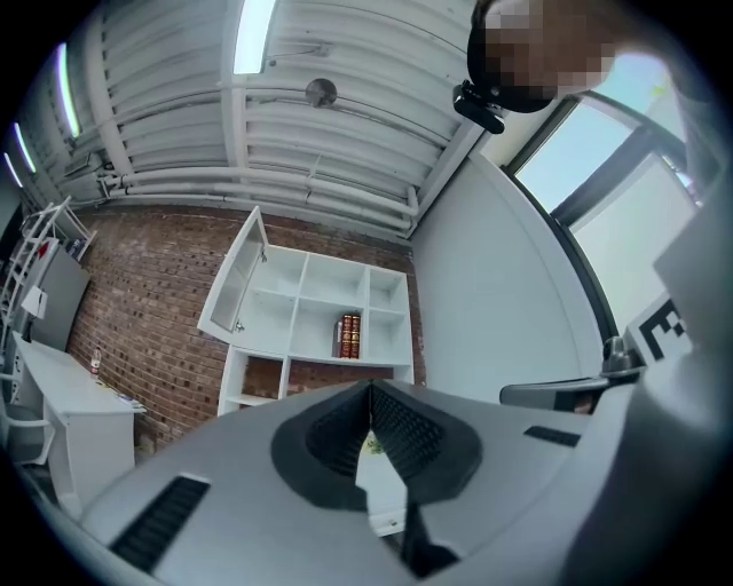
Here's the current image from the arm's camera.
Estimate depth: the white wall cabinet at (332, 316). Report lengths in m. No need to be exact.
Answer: Somewhere near 1.15m.
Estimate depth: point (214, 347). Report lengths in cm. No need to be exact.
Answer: Looks like 89cm.
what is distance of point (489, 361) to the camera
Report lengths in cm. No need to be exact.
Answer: Maybe 85cm.
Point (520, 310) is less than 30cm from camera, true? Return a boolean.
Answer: false
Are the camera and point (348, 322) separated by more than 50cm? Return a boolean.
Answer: true
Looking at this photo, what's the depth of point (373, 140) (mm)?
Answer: About 1264mm.
